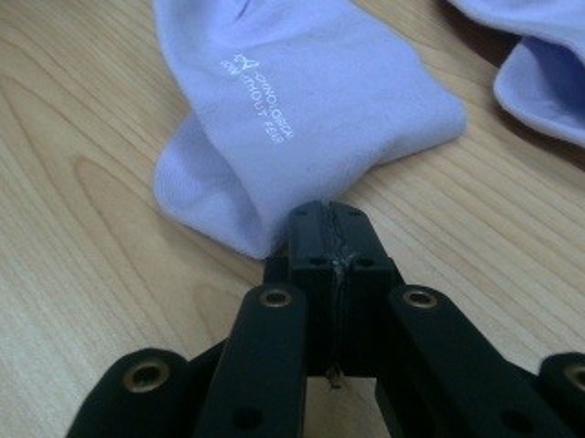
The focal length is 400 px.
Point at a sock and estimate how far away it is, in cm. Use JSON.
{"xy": [319, 101], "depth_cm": 12.6}
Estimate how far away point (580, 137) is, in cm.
12.4
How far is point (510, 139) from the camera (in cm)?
13.8
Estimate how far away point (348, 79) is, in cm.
13.1
